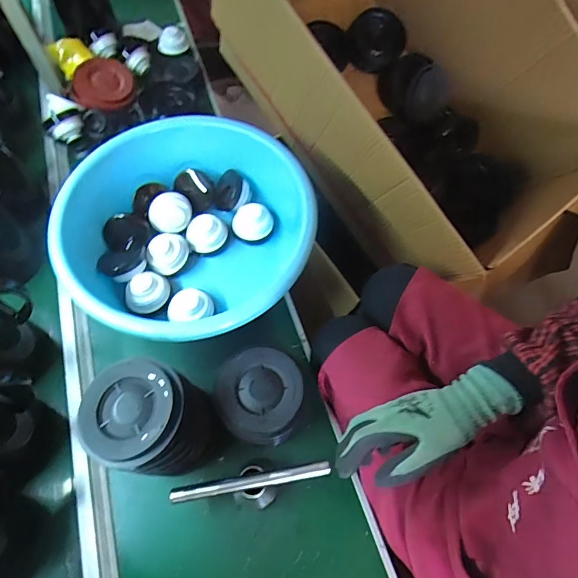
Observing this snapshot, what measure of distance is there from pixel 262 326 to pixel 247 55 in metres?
0.458

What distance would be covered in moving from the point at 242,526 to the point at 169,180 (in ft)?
1.797

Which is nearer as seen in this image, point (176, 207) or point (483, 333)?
point (483, 333)

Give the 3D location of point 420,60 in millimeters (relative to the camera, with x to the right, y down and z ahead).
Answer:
(284, -493, 885)

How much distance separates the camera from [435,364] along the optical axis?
57.9cm

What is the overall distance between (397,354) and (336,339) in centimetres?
8.8

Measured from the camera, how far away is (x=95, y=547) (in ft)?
1.704

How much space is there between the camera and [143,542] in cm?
52.6

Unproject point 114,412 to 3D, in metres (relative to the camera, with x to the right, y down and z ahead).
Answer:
(-0.194, 0.137, 0.457)

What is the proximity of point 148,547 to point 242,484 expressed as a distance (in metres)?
0.149

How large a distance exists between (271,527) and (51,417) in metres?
0.349

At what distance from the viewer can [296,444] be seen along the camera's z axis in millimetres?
594

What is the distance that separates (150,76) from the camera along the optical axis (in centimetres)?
80.1

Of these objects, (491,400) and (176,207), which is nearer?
(491,400)

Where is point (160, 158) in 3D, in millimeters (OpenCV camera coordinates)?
(-216, -219, 689)

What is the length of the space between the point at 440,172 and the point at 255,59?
464 mm

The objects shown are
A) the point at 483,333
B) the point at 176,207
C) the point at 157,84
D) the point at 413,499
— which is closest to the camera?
the point at 413,499

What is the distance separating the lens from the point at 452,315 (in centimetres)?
56.4

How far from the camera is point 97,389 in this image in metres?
0.466

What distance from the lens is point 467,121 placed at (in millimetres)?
966

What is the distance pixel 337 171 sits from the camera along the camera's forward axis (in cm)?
74.5

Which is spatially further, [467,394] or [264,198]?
[264,198]

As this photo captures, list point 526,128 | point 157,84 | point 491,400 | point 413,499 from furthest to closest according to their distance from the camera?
1. point 526,128
2. point 157,84
3. point 413,499
4. point 491,400
